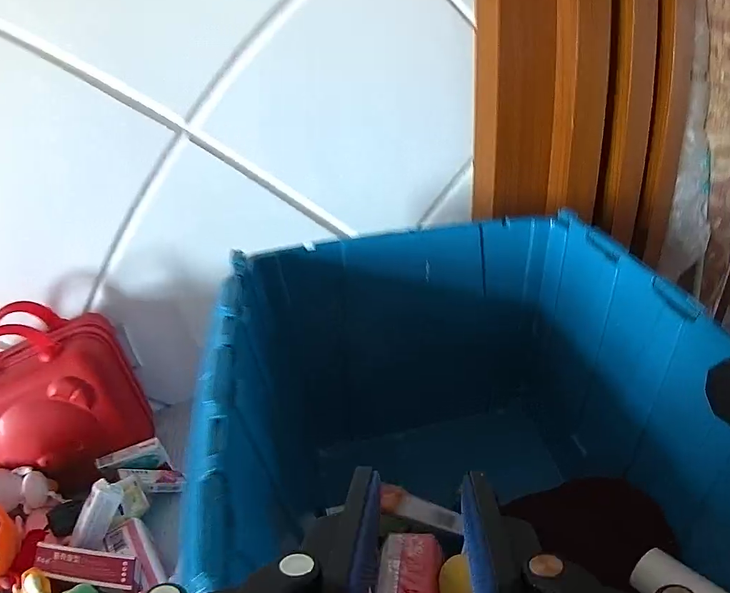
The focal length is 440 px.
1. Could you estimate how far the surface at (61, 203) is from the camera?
Estimated at 19.9 inches.
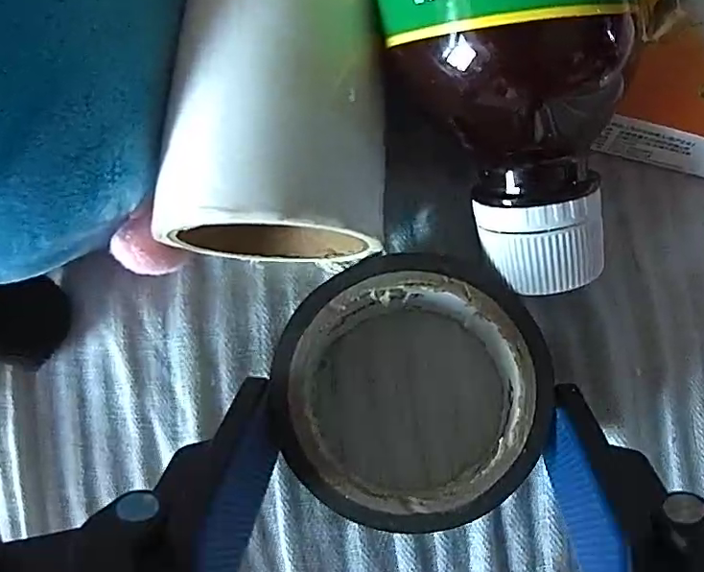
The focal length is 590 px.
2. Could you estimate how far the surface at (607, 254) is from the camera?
Estimated at 5.3 inches.
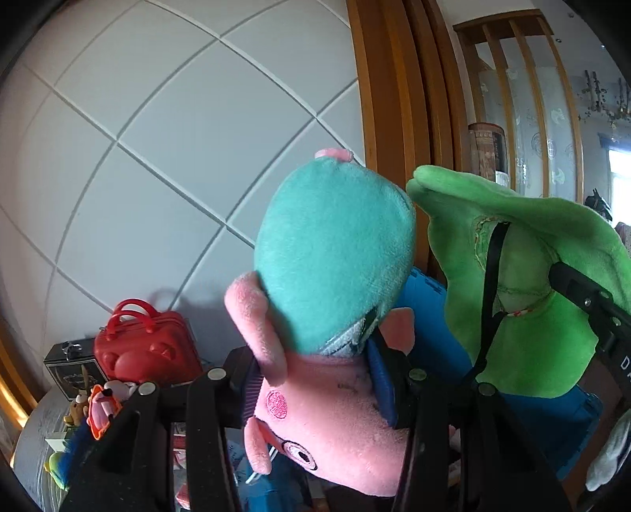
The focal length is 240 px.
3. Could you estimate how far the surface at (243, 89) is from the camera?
Estimated at 20.6 inches.
